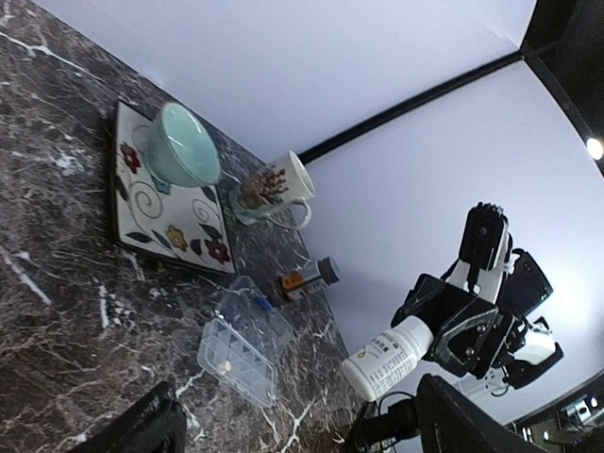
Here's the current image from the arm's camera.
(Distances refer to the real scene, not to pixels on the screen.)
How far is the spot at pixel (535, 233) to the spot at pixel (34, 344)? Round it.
103cm

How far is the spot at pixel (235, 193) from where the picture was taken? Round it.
57cm

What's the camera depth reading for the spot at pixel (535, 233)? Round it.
74cm

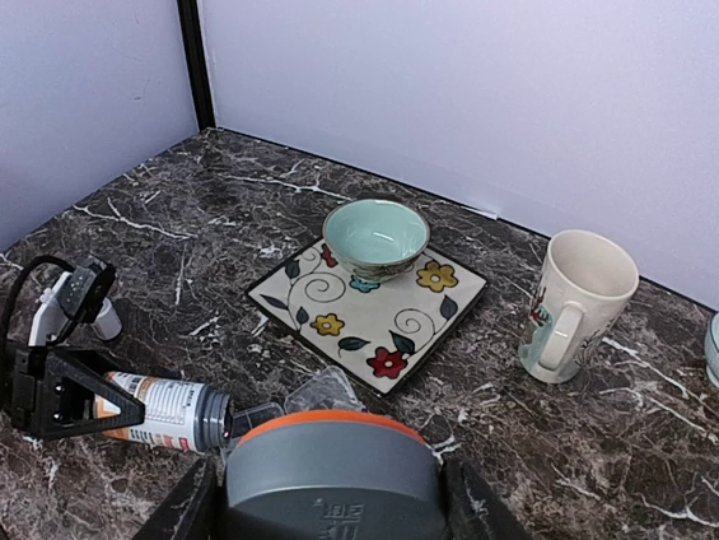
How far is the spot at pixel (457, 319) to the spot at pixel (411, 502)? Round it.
40cm

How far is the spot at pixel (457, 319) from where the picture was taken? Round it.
46cm

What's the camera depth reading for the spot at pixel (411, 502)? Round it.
8cm

